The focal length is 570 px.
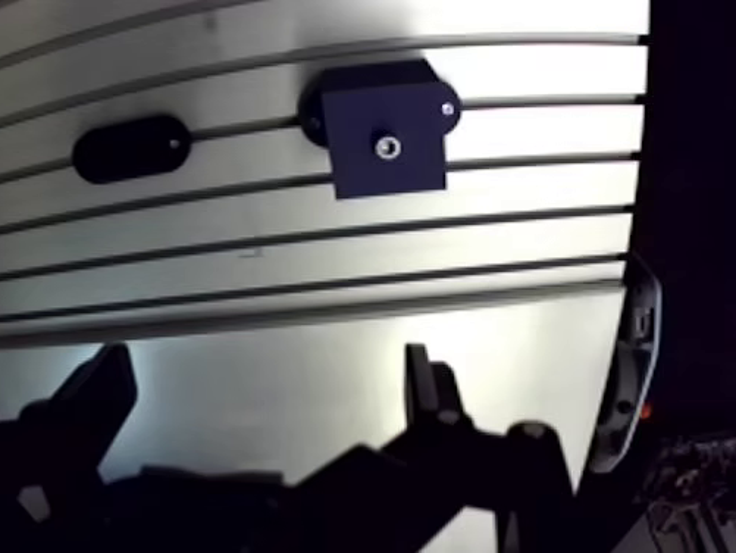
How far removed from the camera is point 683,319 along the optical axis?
69.21 inches

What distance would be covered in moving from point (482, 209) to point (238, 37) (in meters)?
0.235

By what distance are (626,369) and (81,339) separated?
558mm

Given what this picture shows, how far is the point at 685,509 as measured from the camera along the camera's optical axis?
6.440ft

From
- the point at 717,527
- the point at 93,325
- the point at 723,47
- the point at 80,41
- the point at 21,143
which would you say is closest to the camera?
the point at 80,41

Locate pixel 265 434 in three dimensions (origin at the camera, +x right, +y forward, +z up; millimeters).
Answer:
(-111, 583, -169)

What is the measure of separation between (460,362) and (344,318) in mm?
122

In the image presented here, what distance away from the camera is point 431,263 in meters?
0.484

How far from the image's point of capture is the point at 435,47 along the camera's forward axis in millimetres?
384

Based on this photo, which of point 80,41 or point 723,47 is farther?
point 723,47

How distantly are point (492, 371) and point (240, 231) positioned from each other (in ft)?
0.896

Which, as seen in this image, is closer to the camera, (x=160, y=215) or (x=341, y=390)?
(x=160, y=215)

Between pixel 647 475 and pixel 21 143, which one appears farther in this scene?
pixel 647 475

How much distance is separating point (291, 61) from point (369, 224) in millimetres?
147

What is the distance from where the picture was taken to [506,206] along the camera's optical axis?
455mm

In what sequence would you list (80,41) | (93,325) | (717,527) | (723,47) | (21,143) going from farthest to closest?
(717,527) > (723,47) > (93,325) > (21,143) > (80,41)

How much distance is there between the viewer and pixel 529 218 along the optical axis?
0.464m

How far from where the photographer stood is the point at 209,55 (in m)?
0.379

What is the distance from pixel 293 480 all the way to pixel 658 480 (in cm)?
196.6

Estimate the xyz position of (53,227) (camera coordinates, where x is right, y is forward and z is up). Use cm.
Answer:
(-28.4, 45.2, 4.6)

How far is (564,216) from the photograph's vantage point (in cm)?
46.2

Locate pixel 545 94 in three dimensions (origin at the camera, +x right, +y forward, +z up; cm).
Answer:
(13.6, 40.1, 14.0)

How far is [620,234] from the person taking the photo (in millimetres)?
471
